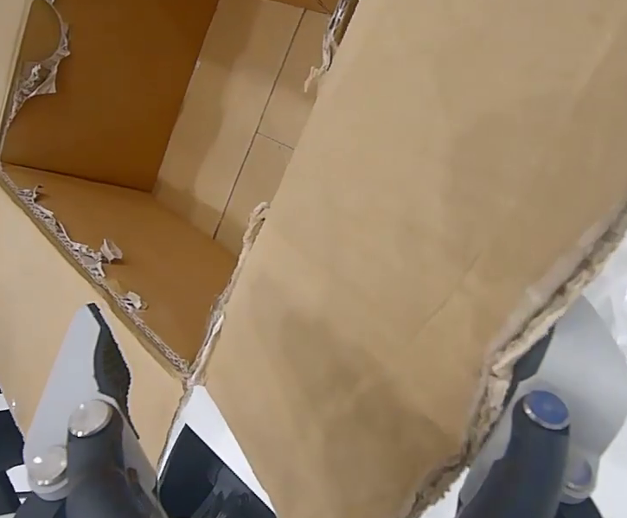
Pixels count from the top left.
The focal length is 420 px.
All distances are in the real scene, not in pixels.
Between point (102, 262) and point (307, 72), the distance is 22.3 centimeters.
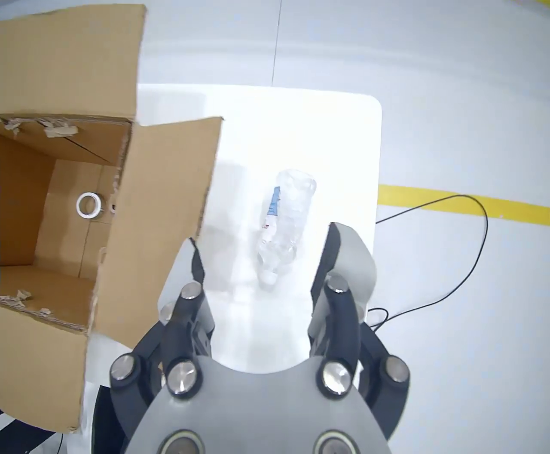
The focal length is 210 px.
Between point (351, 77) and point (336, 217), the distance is 104.4 centimeters.
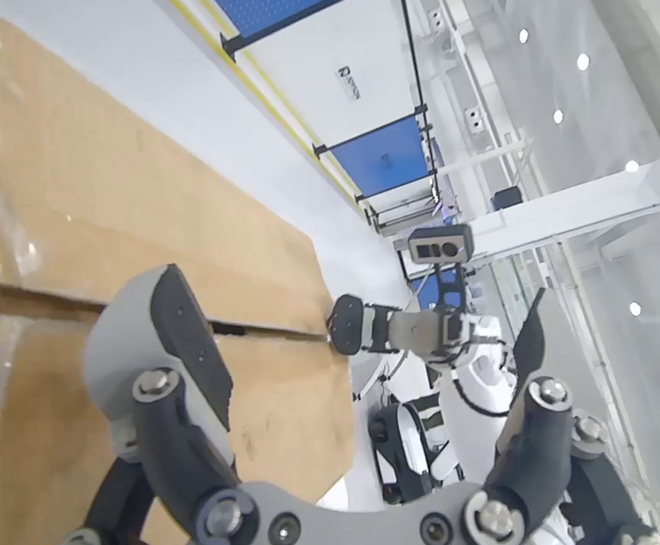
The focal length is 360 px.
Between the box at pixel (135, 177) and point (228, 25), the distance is 244.4 centimeters.
